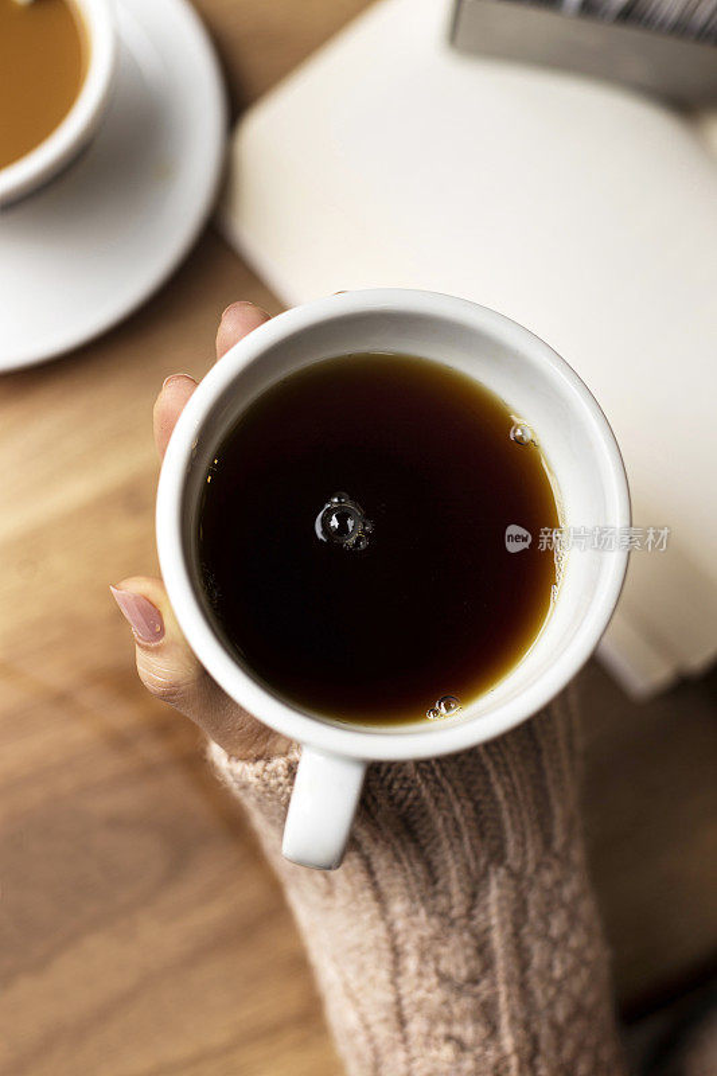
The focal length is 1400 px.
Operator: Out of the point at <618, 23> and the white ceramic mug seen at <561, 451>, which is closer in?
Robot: the white ceramic mug seen at <561, 451>
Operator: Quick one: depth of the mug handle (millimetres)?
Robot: 279 mm
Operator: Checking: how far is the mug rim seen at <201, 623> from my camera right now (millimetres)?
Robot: 283 mm
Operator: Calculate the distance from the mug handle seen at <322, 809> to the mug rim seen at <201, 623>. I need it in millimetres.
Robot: 44 mm
